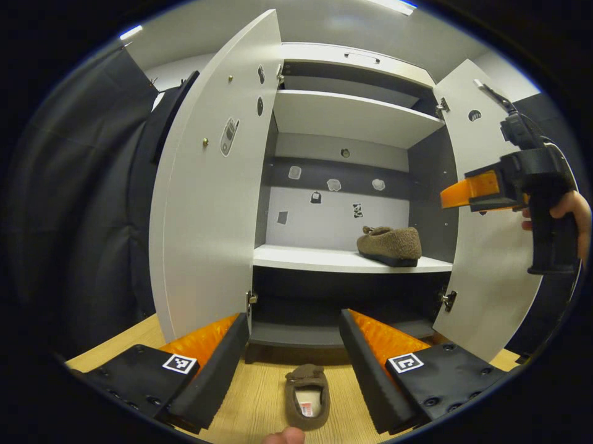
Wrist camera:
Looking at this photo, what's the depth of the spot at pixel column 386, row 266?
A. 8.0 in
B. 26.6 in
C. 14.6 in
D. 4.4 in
C
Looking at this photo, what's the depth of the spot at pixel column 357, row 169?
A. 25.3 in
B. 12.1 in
A
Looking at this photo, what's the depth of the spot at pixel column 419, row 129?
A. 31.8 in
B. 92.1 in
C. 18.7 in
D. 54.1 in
C
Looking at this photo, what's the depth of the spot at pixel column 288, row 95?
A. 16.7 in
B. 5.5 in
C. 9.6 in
A
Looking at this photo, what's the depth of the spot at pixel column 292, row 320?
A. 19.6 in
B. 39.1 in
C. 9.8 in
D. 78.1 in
A
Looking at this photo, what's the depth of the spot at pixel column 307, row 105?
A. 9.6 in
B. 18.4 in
B
